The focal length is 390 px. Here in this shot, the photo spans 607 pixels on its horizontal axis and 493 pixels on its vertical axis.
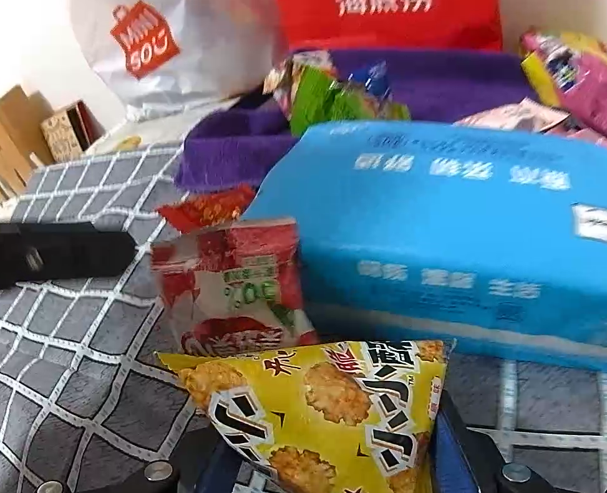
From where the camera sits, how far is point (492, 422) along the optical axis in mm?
114

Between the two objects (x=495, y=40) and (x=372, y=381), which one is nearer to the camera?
(x=372, y=381)

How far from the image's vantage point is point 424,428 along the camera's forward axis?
9.1cm

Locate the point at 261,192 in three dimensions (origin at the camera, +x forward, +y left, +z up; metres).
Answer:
(0.151, 0.017, 0.021)

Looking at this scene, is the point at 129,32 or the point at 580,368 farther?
the point at 129,32

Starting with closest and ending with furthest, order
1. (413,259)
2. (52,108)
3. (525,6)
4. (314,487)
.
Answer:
(314,487), (413,259), (525,6), (52,108)

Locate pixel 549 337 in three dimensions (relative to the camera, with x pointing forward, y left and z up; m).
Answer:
(0.108, -0.083, -0.029)

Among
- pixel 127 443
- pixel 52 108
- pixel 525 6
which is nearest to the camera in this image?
pixel 127 443

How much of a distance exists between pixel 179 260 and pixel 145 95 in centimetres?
40.7

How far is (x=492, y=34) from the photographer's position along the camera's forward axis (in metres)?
0.296

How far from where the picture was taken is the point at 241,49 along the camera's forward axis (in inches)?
15.67

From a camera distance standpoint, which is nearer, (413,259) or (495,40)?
(413,259)

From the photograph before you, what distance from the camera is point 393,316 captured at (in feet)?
0.430

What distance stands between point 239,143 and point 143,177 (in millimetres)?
128

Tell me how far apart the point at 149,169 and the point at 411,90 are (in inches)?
9.60

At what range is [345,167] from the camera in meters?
0.143

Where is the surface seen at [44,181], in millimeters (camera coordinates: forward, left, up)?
(385, 313, 90)

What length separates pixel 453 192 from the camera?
120 mm

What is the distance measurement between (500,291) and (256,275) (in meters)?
0.075

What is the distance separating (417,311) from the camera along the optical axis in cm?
12.5

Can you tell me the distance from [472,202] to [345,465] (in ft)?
0.288

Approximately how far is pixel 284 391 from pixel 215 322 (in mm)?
43

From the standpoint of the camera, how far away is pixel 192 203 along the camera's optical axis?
175 mm
